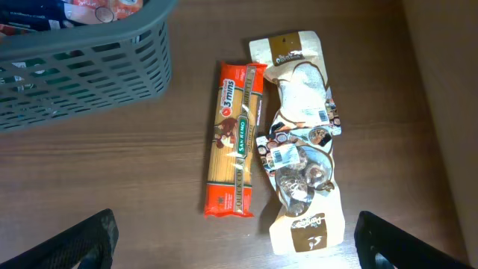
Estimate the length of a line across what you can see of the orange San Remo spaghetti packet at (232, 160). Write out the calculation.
Actual size ≈ 27.9 cm
Opposite edges: (228, 214), (241, 65)
Size in the image = √((241 - 228)² + (214 - 65)²) = 150 px
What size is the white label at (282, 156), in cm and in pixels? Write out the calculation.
Actual size ≈ 5.0 cm
Opposite edges: (272, 159), (297, 152)
Size in the image = √((297 - 272)² + (159 - 152)²) = 26 px
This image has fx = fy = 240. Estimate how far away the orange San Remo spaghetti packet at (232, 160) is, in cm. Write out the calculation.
Depth = focal length × actual size / size in the image = 240 × 27.9 / 150 = 44.6 cm
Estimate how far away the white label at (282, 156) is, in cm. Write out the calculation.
Depth = focal length × actual size / size in the image = 240 × 5.0 / 26 = 46.2 cm
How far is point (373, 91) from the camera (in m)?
0.544
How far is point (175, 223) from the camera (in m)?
0.442
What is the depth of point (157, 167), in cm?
45.7
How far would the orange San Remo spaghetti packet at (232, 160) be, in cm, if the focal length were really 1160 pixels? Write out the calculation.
Depth = focal length × actual size / size in the image = 1160 × 27.9 / 150 = 215.8 cm
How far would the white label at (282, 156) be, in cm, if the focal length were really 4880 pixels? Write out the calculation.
Depth = focal length × actual size / size in the image = 4880 × 5.0 / 26 = 938.5 cm
